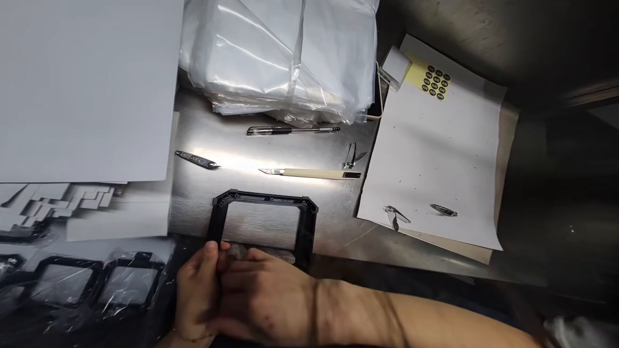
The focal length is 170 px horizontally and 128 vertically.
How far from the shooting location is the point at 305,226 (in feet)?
0.80

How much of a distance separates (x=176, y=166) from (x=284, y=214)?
168 mm

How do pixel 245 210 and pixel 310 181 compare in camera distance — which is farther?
pixel 310 181

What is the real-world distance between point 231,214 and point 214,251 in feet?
0.19

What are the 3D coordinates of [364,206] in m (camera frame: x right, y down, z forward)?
(0.082, 0.068, 0.300)

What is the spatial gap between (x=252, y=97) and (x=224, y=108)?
4.0 centimetres

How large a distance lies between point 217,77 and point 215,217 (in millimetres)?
205

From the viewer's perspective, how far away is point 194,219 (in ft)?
0.58

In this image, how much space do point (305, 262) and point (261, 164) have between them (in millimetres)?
185

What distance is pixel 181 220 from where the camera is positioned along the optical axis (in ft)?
0.56

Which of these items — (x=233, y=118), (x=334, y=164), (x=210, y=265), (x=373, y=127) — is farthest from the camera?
(x=373, y=127)

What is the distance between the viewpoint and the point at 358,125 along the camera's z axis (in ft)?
1.05

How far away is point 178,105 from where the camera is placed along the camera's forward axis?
195 mm

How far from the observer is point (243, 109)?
19.1 cm

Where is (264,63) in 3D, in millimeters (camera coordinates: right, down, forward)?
(-45, -154, 169)

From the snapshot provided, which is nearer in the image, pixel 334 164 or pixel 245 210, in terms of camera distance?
pixel 245 210

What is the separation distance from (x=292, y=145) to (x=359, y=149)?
0.12 m

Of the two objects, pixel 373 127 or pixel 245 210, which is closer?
pixel 245 210

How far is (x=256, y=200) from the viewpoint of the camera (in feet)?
0.71

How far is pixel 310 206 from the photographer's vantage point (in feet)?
0.81

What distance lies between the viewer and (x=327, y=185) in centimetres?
27.5

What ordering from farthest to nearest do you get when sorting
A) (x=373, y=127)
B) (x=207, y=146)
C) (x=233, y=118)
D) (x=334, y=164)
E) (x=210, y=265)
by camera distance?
(x=373, y=127) > (x=334, y=164) > (x=233, y=118) > (x=207, y=146) > (x=210, y=265)

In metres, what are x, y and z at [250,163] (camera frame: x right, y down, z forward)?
(-0.079, -0.019, 0.218)
